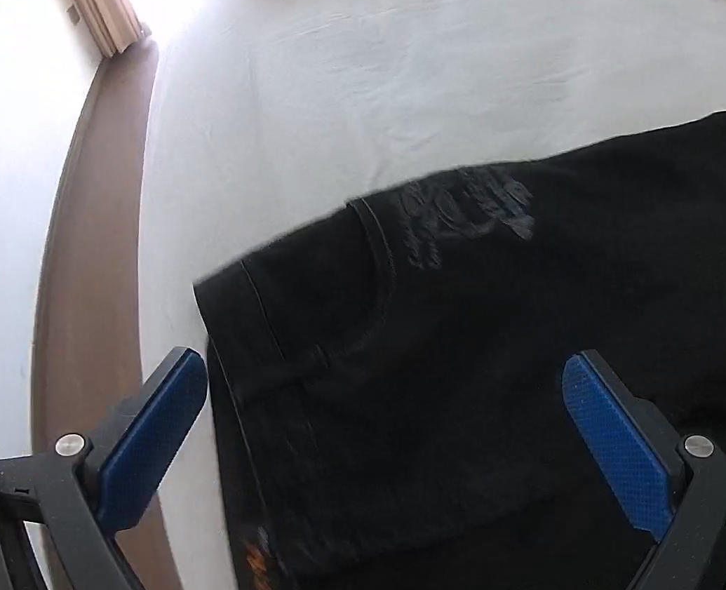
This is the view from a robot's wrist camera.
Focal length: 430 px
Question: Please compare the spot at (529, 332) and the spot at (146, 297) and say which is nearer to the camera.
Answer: In this photo, of the spot at (529, 332) and the spot at (146, 297), the one closer to the camera is the spot at (529, 332).

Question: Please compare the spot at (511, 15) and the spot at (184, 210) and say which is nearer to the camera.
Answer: In this photo, of the spot at (511, 15) and the spot at (184, 210), the one closer to the camera is the spot at (184, 210).

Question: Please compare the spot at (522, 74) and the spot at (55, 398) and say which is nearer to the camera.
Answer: In this photo, of the spot at (522, 74) and the spot at (55, 398), the one closer to the camera is the spot at (522, 74).

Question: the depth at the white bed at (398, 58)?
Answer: The camera is separated from the white bed at (398, 58) by 0.489m.

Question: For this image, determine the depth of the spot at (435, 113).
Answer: Along the camera's viewing axis, the spot at (435, 113) is 0.431m out.

